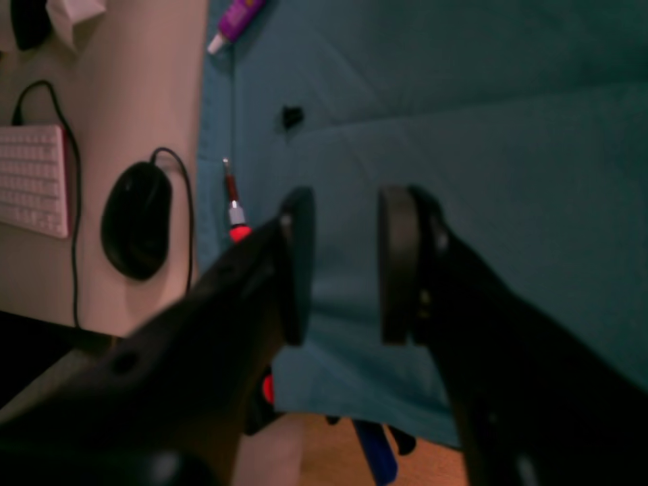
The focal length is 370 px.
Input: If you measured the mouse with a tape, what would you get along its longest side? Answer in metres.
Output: Estimated 0.103 meters.
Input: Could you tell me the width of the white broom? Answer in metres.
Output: I can't see the white broom here.
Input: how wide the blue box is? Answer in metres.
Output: There isn't a blue box in this view.
